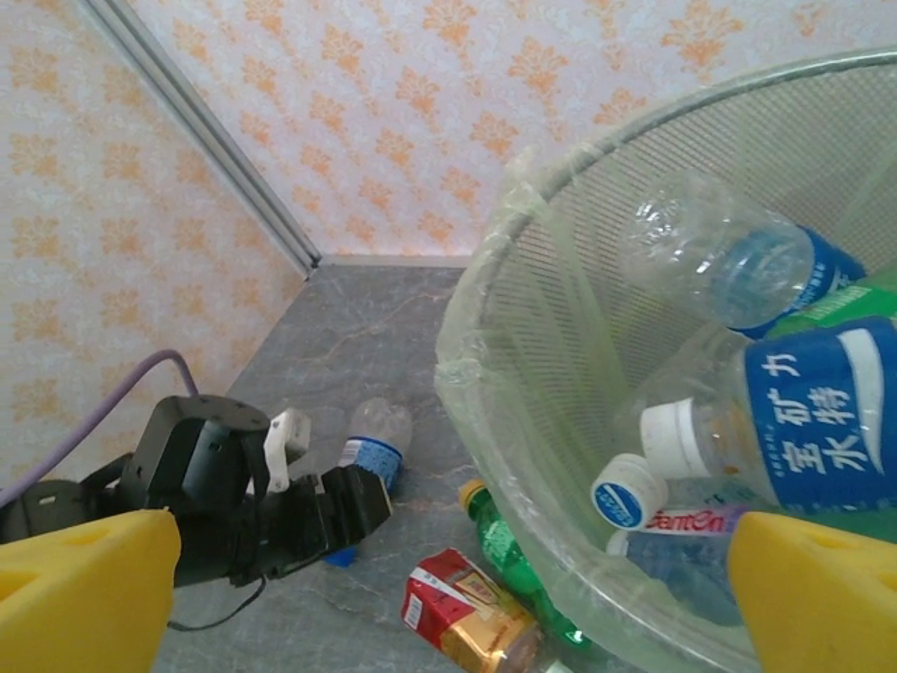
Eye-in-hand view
Panning a tight window horizontally from the green bottle seen at (499,546) toward the small bottle seen at (705,248): is that a pan to the left or right?
(A) left
(B) right
(B)
Asked to hand over the right-hand one of the two as seen in the picture, which would you give, the small bottle seen at (705,248) or the green bottle seen at (499,546)?
(A) the green bottle
(B) the small bottle
(B)
